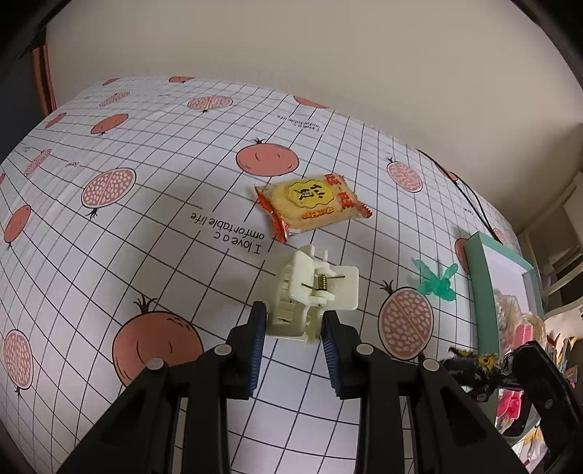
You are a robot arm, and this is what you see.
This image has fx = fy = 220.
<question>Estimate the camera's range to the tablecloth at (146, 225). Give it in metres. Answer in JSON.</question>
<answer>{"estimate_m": 0.156}</answer>
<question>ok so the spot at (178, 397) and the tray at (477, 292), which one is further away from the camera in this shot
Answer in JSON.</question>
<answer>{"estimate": "tray at (477, 292)"}</answer>
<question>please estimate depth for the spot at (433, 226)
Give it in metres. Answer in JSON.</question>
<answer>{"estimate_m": 0.232}</answer>
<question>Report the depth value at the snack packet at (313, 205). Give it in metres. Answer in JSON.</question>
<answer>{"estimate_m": 0.169}</answer>
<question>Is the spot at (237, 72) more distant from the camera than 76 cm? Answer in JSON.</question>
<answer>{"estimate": false}</answer>
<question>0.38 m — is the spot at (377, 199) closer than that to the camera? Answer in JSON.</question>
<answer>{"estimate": true}</answer>
